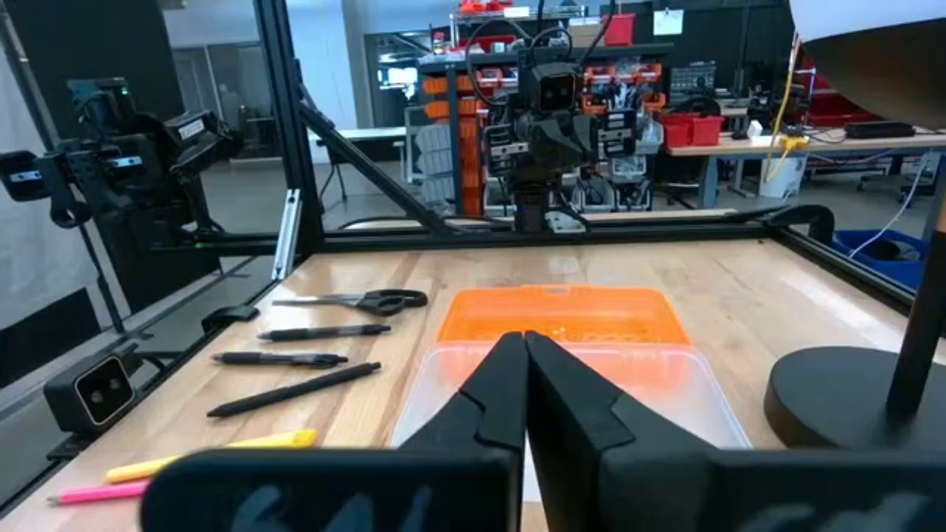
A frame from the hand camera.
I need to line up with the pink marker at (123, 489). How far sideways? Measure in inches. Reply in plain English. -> Close to 9.6 inches left.
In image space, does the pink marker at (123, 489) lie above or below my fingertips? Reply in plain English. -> The pink marker at (123, 489) appears below the fingertips in the image.
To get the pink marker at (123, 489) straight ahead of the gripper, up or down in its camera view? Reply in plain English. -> In the picture, down.
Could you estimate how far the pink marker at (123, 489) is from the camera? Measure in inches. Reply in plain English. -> The pink marker at (123, 489) sits about 12.3 inches away.
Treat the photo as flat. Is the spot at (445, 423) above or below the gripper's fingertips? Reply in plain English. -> The spot at (445, 423) appears below the gripper's fingertips in the photo.
